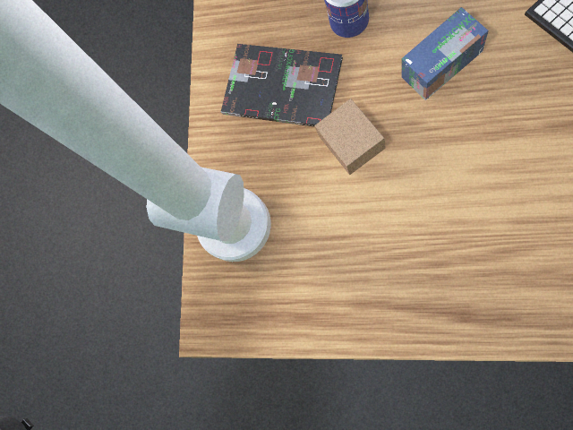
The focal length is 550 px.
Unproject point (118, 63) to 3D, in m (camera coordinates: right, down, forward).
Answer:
(-0.562, -0.508, 1.855)

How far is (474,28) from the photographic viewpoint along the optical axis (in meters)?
0.921

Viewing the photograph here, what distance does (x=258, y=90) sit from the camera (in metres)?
1.044

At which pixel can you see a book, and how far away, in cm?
(281,84), 103.7 cm

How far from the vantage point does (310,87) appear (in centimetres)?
102.4

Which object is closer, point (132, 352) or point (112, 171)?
point (112, 171)

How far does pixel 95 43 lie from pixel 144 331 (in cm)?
99.0

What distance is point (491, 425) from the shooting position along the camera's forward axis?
140.1cm

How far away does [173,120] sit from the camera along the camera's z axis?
5.799ft

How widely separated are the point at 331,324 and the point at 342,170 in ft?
0.890

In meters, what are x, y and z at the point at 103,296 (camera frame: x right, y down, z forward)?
(-0.559, 0.247, 1.690)

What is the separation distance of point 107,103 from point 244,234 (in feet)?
1.612

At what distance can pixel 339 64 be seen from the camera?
1.021 metres

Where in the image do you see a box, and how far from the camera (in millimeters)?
[350,136], 944 millimeters

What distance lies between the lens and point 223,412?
1.543 m

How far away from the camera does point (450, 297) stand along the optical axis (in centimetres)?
90.9

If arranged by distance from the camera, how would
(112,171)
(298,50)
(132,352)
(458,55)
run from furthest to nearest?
1. (132,352)
2. (298,50)
3. (458,55)
4. (112,171)

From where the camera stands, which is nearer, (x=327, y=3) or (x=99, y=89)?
(x=99, y=89)

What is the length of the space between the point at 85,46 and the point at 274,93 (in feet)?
3.751
